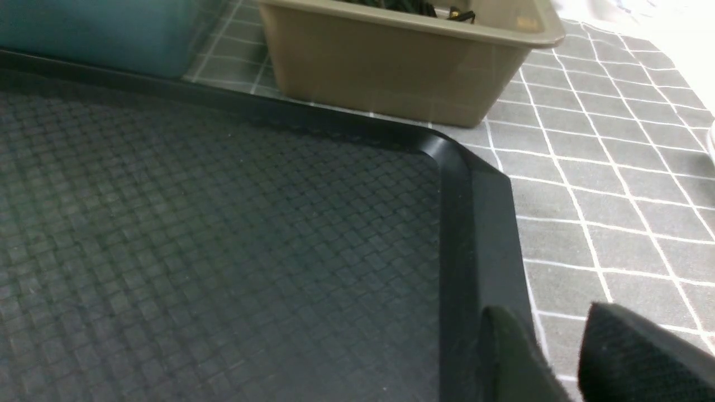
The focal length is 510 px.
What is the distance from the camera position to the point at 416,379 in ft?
0.763

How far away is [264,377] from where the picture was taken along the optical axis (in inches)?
8.75

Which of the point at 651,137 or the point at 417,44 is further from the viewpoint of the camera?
the point at 651,137

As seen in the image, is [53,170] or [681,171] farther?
[681,171]

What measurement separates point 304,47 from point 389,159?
0.325 ft

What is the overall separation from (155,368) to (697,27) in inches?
29.98

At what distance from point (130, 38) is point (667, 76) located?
1.695 ft

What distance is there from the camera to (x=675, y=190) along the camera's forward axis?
384mm

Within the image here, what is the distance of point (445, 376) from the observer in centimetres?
23.3

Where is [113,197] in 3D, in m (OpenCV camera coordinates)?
(-0.144, -0.007, 0.288)

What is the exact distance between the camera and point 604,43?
583 mm

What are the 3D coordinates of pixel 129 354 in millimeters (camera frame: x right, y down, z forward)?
(-103, 63, 221)

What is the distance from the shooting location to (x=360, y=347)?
240mm

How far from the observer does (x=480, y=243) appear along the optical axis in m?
0.264

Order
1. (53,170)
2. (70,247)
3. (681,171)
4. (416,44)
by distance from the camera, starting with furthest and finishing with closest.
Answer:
(681,171) → (416,44) → (53,170) → (70,247)

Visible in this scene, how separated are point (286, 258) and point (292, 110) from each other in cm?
13.9

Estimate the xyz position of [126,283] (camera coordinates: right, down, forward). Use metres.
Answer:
(-0.117, 0.036, 0.247)

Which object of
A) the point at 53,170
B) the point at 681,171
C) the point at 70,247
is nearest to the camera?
the point at 70,247

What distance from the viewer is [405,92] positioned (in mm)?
384

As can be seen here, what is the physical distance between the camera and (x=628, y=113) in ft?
1.528

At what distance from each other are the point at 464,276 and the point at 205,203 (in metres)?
0.154

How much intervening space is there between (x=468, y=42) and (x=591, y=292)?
176 millimetres
